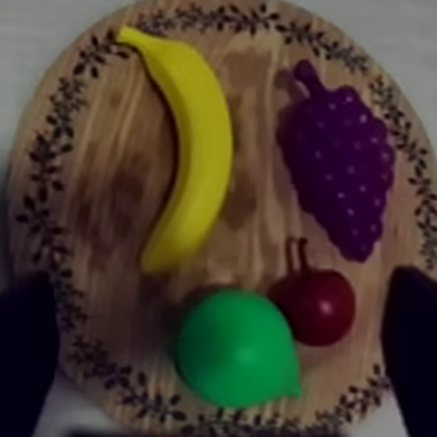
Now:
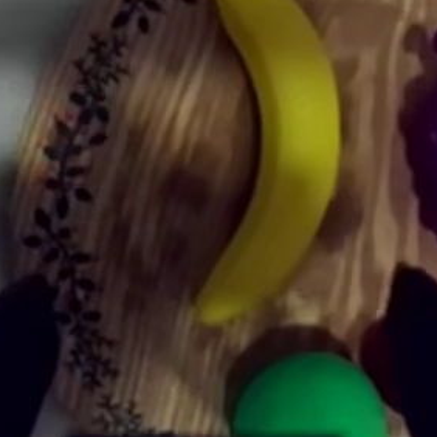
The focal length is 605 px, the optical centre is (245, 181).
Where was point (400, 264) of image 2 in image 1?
[289, 237]
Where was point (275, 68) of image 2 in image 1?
[186, 98]
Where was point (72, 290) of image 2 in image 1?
[51, 253]
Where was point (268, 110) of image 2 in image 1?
[182, 122]
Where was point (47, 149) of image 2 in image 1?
[32, 154]
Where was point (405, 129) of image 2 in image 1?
[281, 141]
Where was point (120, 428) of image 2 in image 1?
[90, 363]
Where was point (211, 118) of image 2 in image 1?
[143, 135]
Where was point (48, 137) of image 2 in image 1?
[32, 146]
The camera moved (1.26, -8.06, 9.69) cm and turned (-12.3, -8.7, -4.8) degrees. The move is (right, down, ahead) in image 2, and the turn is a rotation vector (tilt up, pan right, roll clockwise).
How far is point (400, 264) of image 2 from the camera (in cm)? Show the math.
Same point in image 1: (289, 237)
Lens distortion: too large to triangulate
Depth by eye ≈ 28.0 cm
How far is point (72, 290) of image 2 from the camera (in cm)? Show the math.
Same point in image 1: (51, 253)
Lens distortion: too large to triangulate
Depth by eye ≈ 23.3 cm
